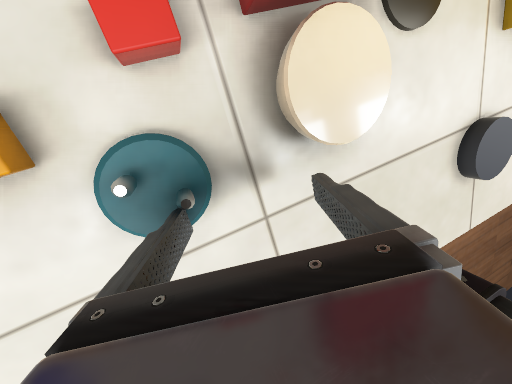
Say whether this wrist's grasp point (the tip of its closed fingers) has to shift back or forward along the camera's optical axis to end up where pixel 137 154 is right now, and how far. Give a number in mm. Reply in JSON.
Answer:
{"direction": "back", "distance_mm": 20}

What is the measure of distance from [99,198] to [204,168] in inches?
3.24

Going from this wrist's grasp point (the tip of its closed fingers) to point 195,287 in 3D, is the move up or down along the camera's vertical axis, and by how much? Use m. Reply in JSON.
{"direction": "down", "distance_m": 0.021}

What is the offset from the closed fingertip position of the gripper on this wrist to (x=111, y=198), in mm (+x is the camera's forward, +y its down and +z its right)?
(-19, -5, -107)

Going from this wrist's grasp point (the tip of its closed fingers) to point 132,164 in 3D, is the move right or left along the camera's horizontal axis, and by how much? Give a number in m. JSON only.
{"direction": "left", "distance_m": 0.090}

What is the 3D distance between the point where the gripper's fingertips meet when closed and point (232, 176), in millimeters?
39

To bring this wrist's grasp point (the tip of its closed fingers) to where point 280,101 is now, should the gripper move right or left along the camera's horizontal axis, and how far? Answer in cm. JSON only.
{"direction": "right", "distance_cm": 2.6}

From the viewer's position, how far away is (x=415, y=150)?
28.5 cm

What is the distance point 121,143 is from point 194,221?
0.09m

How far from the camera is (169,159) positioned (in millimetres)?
174

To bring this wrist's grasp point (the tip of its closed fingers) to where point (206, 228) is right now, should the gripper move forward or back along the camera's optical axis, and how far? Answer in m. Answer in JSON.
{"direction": "forward", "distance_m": 0.027}

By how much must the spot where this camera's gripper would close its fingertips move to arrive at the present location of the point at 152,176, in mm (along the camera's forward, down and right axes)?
(-13, -23, -78)

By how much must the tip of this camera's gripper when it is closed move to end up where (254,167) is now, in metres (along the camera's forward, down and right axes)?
(0.029, -0.035, 0.003)

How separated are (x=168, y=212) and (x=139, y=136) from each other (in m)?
0.07

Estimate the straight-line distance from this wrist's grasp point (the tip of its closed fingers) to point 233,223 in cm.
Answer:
4.6

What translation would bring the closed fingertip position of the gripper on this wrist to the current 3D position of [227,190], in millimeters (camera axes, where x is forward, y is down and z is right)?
(25, -12, -23)

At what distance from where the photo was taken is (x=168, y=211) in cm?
18.4

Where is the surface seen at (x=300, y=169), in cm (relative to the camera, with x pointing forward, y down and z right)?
(23.2, -2.4, 4.8)

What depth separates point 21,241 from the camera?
0.540 ft

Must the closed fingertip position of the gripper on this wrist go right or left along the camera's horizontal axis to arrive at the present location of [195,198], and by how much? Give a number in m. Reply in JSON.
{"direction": "left", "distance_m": 0.048}
